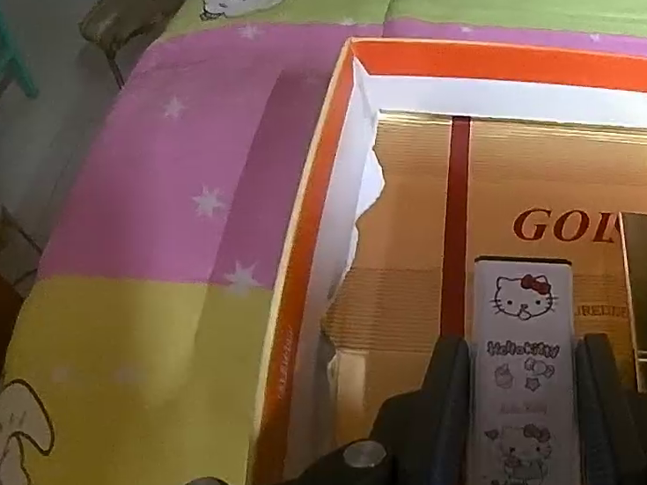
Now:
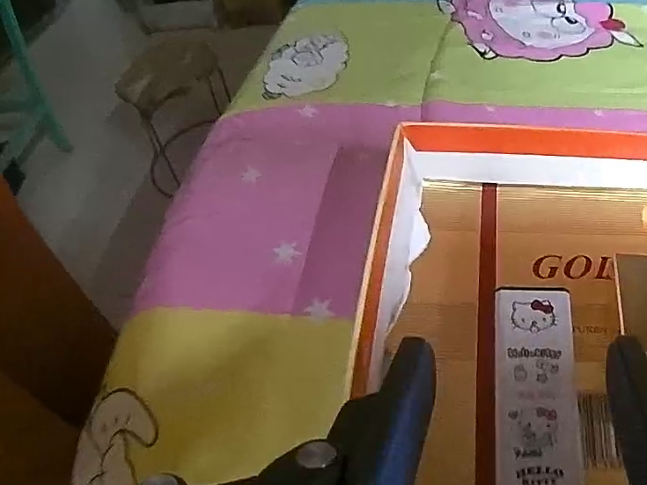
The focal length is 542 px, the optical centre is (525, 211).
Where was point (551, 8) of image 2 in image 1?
out of view
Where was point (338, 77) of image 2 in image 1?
out of view
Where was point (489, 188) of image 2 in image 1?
[461, 123]
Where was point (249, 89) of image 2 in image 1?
[188, 10]
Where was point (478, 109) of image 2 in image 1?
[451, 29]
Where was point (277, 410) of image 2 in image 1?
[188, 411]
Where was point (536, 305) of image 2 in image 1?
[528, 283]
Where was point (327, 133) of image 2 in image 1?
[269, 56]
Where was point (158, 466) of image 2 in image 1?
[58, 478]
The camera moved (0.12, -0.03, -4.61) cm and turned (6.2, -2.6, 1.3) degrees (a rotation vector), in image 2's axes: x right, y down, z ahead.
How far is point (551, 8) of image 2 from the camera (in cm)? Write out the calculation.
Match in image 1: out of view, so can't triangulate
Depth ≈ 36.1 cm
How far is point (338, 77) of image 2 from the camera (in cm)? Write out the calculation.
Match in image 1: out of view, so can't triangulate
Depth ≈ 28.5 cm
